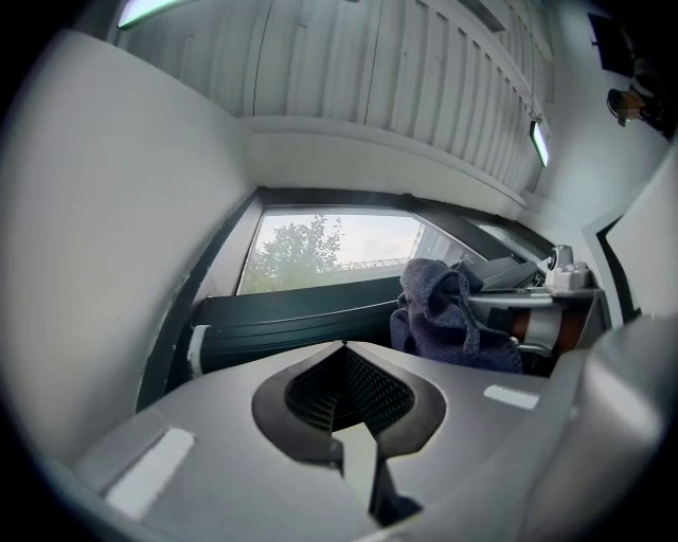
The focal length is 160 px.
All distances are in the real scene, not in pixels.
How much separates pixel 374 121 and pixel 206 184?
3.949ft

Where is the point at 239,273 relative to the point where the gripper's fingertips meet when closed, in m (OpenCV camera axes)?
(-0.240, -0.039, 0.219)

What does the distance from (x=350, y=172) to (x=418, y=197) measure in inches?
22.58

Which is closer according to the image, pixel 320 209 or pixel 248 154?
pixel 248 154

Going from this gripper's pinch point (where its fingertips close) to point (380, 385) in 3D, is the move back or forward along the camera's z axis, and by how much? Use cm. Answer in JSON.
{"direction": "back", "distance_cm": 3.8}

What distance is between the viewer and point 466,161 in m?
1.263

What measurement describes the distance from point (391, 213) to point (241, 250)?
926 mm

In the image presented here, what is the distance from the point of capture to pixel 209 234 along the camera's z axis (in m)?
0.256

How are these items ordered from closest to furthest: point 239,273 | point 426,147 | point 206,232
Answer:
point 206,232, point 239,273, point 426,147

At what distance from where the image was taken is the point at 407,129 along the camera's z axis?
975 millimetres

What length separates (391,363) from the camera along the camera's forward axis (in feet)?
0.249

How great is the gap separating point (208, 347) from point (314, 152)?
36.16 inches

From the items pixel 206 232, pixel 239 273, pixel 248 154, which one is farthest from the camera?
pixel 248 154

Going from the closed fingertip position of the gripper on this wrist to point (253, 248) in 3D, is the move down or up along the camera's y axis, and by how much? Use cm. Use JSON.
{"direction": "up", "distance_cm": 11.3}

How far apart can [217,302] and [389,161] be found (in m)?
1.082

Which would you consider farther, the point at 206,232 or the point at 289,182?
the point at 289,182

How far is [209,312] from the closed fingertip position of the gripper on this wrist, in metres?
0.161

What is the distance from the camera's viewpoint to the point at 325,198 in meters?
0.866

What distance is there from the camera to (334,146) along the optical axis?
2.421 ft

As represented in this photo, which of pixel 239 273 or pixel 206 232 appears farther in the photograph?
pixel 239 273

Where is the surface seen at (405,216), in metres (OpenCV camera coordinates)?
(0.449, -0.361, 1.066)

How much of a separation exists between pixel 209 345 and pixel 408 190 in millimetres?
1238

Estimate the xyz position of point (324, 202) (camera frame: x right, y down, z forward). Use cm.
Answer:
(-9.7, -36.5, 86.5)

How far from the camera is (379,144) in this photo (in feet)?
2.594

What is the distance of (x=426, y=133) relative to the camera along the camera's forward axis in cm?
102.0

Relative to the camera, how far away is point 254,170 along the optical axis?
68.9cm

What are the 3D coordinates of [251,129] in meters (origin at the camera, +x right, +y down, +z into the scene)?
(-0.435, -0.665, 0.567)
